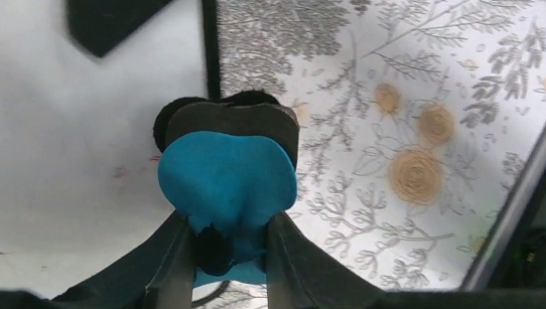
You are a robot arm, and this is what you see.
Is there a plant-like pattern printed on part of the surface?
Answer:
Yes, part of the surface has a printed pattern of leaves and branches.
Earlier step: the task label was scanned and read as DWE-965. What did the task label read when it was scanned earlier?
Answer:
It read DWE-965.
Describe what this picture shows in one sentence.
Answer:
A gripper pinches a soft-looking teal and dark item above a pale surface, part of which is printed with grey leafy branches and orange-tan flowers.
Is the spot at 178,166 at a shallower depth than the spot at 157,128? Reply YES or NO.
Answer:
YES
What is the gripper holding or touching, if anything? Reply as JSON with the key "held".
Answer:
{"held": "a soft-looking teal and dark item"}
